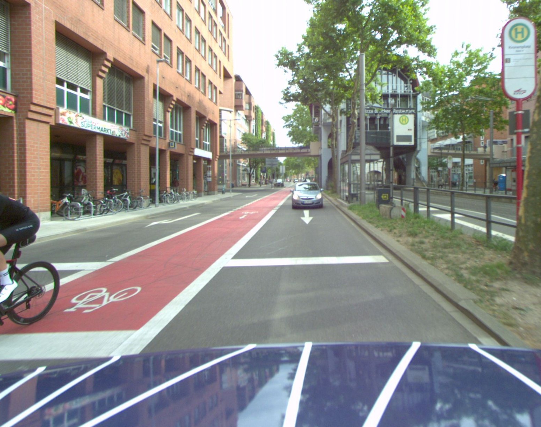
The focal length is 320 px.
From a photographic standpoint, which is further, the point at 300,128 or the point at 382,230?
the point at 300,128

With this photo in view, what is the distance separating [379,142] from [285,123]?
28.8 metres

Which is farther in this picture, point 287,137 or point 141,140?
point 287,137

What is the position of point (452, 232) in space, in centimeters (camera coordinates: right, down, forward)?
(443, 47, 733)

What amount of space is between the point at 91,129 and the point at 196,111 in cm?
1328

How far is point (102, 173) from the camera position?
52.8 feet

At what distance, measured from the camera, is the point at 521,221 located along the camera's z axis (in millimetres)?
4108

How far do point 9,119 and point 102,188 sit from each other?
528 cm

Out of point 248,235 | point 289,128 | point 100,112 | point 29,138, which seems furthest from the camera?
point 289,128

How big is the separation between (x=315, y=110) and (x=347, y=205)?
3125 cm

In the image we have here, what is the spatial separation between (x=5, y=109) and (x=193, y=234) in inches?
288

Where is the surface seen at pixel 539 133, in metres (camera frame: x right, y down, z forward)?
(3.54, -1.03, 3.72)

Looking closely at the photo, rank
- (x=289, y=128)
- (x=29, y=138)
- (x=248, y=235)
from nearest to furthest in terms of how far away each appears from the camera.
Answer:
1. (x=248, y=235)
2. (x=29, y=138)
3. (x=289, y=128)

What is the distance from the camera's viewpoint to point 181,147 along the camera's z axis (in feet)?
83.2

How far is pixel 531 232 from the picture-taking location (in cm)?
392

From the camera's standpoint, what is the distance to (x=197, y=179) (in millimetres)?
30485

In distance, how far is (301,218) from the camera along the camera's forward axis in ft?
45.8

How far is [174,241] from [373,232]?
571 cm

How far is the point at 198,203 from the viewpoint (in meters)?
23.8

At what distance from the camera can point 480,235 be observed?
732 cm

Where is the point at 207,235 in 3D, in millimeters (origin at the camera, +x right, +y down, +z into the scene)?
(-1899, 669, 10429)

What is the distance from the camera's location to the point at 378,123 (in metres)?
35.8

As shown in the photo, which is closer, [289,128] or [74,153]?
[74,153]
